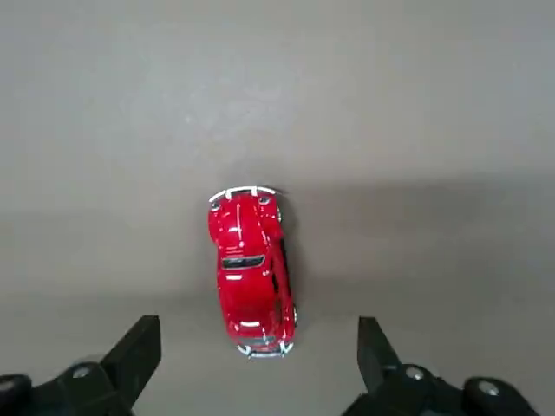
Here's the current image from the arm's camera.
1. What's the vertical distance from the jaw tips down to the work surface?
7.5 centimetres
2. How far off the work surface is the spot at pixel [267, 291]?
3.4 centimetres
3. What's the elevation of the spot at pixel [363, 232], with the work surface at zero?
0.0 centimetres
